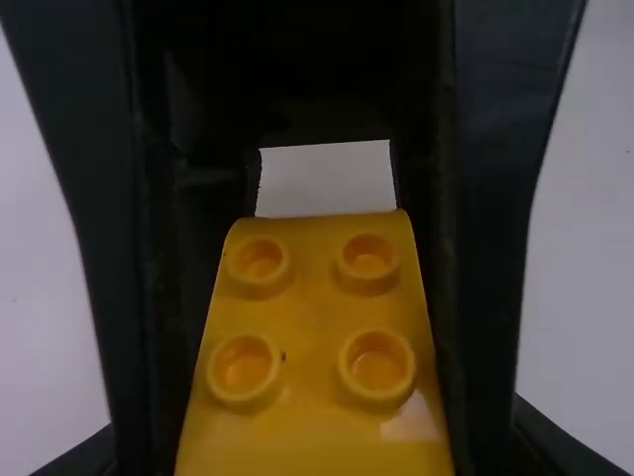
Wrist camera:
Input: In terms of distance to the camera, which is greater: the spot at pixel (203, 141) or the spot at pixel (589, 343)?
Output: The spot at pixel (589, 343) is farther.
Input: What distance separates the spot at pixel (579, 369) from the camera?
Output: 10.9 centimetres, roughly.
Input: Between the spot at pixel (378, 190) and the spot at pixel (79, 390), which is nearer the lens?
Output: It's the spot at pixel (79, 390).
